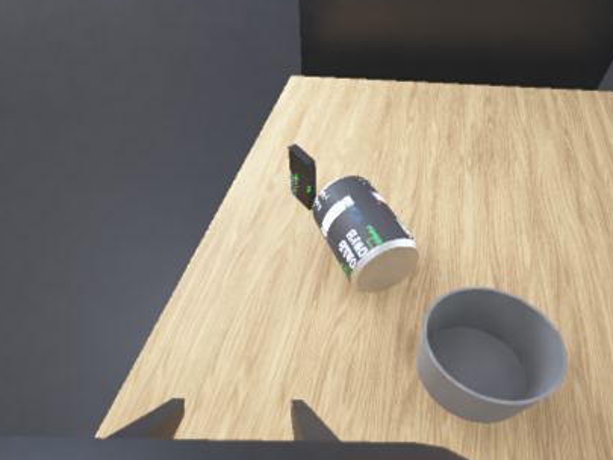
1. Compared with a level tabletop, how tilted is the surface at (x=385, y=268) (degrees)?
Approximately 90°.
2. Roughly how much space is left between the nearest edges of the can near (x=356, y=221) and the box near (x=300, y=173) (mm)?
Approximately 35 mm.
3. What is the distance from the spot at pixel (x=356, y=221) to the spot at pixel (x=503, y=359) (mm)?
Approximately 180 mm.
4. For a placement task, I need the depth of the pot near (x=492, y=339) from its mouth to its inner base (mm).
Approximately 54 mm.
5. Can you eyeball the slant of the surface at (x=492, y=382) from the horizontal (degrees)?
Approximately 0°.
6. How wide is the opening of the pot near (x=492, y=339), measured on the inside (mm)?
Approximately 97 mm.
